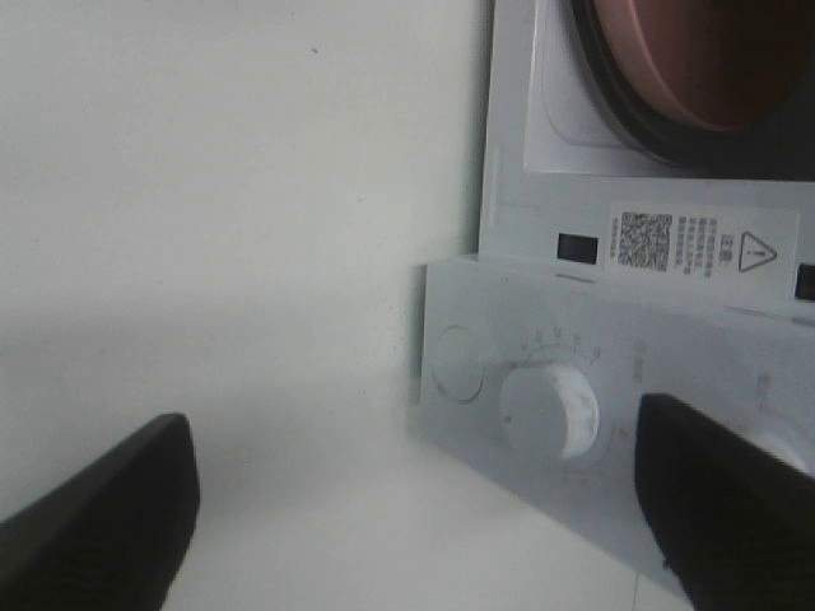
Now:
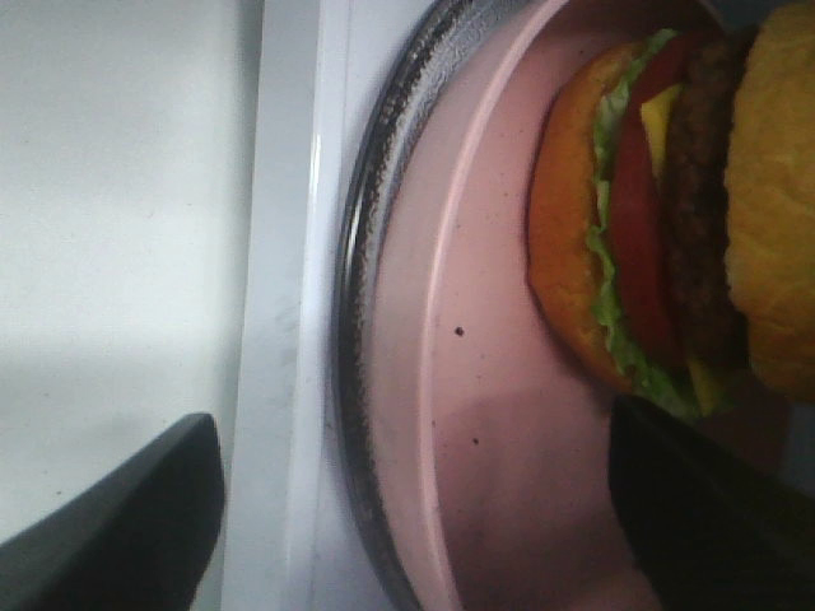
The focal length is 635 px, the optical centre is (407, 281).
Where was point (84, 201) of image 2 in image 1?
out of view
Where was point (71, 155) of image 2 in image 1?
out of view
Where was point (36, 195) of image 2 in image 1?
out of view
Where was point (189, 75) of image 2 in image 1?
out of view
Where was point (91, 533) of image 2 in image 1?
on the gripper
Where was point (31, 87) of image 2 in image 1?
out of view
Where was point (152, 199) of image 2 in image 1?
out of view
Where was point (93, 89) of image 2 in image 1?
out of view
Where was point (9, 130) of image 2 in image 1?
out of view
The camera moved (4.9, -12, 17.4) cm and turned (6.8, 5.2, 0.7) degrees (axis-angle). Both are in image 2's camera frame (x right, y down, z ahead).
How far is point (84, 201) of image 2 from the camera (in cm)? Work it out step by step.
In image 1: out of view, so can't triangulate
Depth ≈ 14.2 cm
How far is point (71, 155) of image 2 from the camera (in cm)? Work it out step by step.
In image 1: out of view, so can't triangulate
Depth ≈ 14.0 cm
